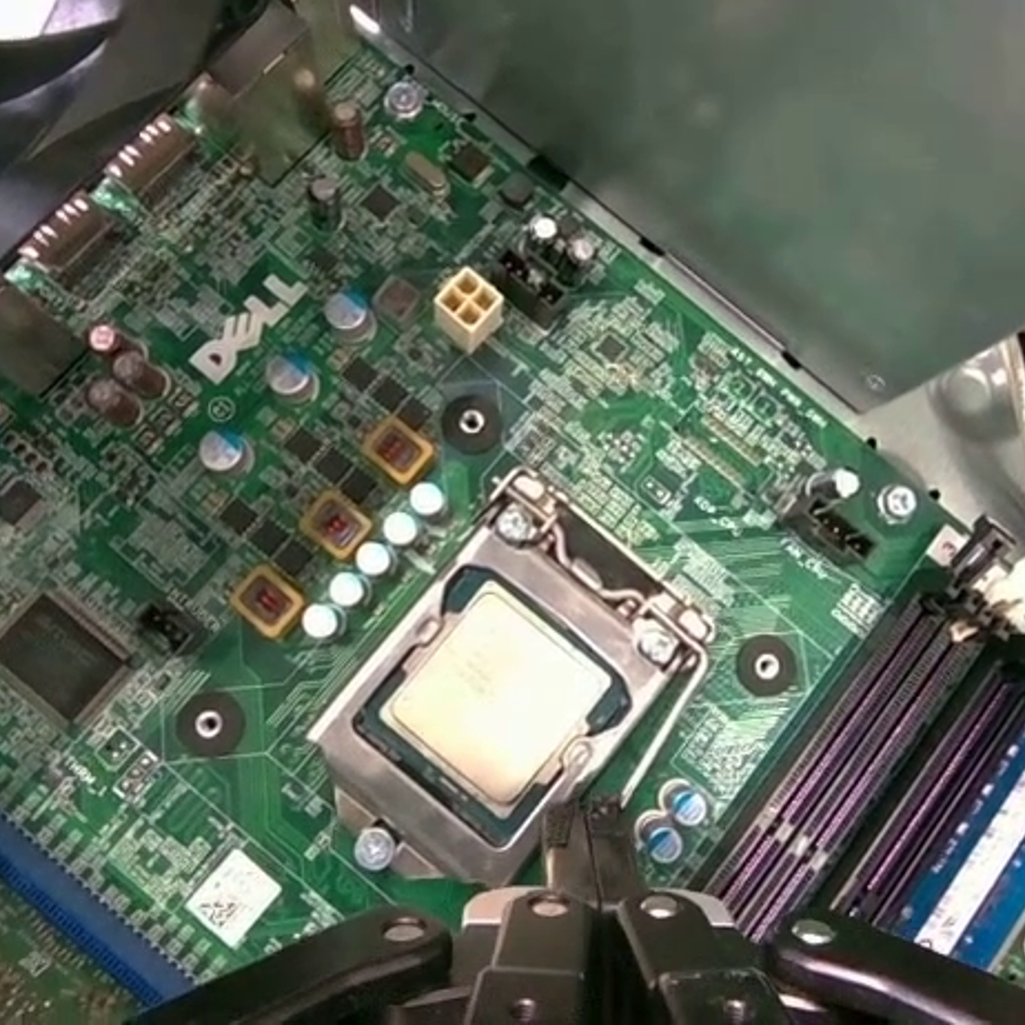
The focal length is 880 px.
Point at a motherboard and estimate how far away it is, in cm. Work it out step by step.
Pixel: (364, 520)
Endpoints: (96, 944), (671, 283)
Apparent size = sqrt((671 - 96)**2 + (944 - 283)**2) = 876 px
Physical size ~ 16.3 cm
Depth = focal length * physical size / apparent size = 880 * 16.3 / 876 = 16.4 cm
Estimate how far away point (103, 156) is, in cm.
12.5
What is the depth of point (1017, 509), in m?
0.193
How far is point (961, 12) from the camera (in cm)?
10.4
